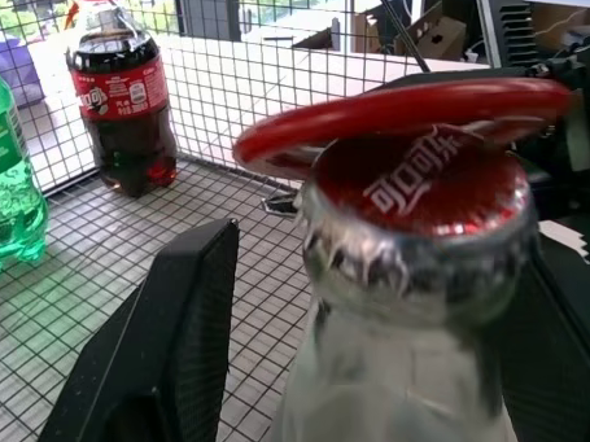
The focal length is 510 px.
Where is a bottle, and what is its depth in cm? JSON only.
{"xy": [113, 56], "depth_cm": 32.0}
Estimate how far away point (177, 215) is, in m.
0.36
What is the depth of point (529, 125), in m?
0.07
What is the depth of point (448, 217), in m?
0.07
